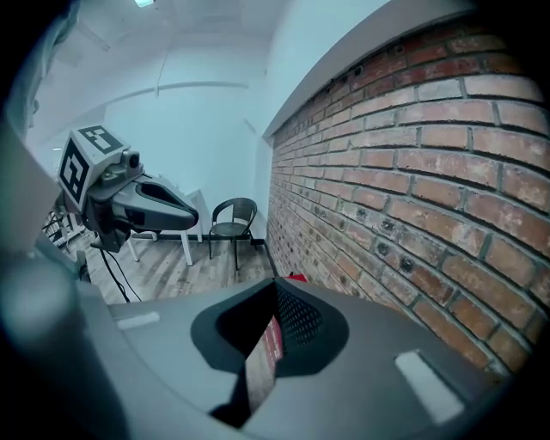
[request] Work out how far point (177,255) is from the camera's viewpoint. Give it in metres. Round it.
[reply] Roughly 1.33 m.
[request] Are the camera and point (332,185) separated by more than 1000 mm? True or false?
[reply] false
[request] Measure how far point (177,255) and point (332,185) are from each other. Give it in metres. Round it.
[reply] Straight line: 1.78 m.
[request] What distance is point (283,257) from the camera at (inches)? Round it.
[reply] The depth is 42 in.
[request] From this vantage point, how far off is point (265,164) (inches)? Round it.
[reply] Estimated at 59 in.
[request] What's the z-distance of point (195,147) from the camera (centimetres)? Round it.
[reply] Approximately 134 cm.
